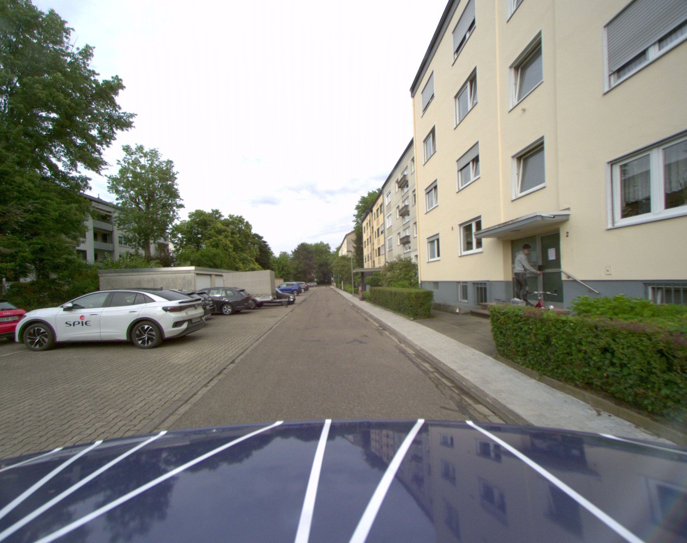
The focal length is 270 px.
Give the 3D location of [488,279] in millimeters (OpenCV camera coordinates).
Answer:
(5133, 297, 10058)

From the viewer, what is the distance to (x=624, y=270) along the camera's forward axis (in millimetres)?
5627

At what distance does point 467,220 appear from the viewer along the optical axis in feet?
37.5

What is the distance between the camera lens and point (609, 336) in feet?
11.6

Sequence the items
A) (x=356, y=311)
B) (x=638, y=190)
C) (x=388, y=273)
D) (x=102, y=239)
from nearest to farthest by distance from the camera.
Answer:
1. (x=638, y=190)
2. (x=356, y=311)
3. (x=388, y=273)
4. (x=102, y=239)

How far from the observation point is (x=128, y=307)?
682 cm

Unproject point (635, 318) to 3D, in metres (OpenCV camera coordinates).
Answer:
(3.64, 0.60, 3.61)

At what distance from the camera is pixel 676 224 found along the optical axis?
4.91 m

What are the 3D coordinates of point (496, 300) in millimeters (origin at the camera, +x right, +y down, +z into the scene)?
(5224, 1003, 9677)

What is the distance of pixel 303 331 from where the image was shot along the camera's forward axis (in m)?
9.32

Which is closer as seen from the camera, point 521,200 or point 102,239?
point 521,200

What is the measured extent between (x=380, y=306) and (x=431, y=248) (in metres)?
4.56

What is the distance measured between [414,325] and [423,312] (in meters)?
0.64

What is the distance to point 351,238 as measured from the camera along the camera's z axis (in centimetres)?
6685

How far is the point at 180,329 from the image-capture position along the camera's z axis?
7.02 m

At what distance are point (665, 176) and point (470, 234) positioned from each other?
7.25m

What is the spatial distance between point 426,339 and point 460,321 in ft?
8.82

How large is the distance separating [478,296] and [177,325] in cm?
1056

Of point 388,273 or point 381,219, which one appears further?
point 381,219

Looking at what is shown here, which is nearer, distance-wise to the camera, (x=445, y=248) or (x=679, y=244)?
(x=679, y=244)

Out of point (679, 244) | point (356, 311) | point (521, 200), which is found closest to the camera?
point (679, 244)

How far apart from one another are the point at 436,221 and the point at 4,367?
1594 centimetres

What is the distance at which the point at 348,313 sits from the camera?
1411 centimetres
